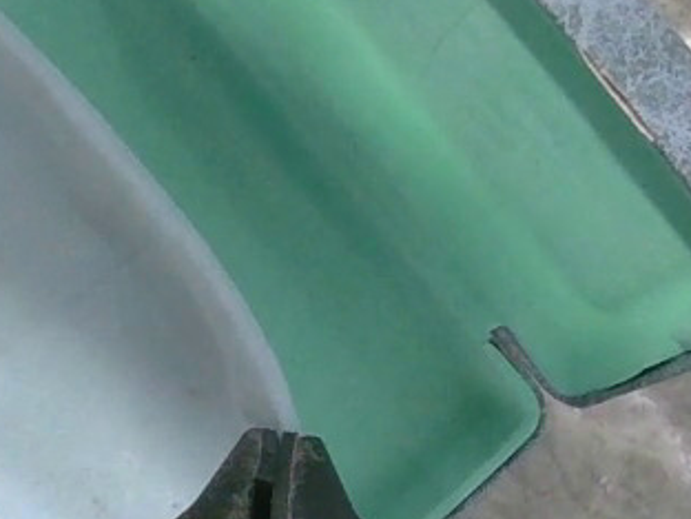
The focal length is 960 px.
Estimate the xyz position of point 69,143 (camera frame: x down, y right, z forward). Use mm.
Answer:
(-21, -51, 177)

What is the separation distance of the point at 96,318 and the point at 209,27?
6.1 centimetres

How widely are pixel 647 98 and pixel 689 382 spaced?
4.16 inches

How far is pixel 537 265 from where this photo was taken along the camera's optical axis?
0.185 m

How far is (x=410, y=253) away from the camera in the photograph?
188mm

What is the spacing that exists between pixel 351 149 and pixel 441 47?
27mm

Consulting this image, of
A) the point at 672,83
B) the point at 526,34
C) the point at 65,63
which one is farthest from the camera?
the point at 65,63

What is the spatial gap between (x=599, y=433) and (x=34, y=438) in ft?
0.383

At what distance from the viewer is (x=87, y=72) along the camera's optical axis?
0.198 meters

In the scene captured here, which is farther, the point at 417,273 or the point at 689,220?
the point at 417,273

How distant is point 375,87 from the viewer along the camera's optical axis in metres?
0.190

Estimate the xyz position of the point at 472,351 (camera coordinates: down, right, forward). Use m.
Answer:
(0.018, 0.025, 0.188)

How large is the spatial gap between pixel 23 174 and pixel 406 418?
3.40 inches

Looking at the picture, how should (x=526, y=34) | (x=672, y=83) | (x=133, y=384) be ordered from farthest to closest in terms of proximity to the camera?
(x=133, y=384) → (x=526, y=34) → (x=672, y=83)

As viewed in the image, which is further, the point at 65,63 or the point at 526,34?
the point at 65,63

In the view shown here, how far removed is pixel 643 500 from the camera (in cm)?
20.4

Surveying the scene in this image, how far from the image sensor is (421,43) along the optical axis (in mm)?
178

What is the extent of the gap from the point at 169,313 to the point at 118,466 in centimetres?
3.0

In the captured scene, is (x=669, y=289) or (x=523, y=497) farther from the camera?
(x=523, y=497)

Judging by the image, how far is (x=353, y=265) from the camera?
0.195 m

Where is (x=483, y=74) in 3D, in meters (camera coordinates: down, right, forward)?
(-0.032, 0.024, 0.170)

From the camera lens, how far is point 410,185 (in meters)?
0.188

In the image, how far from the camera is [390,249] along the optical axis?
0.622 feet
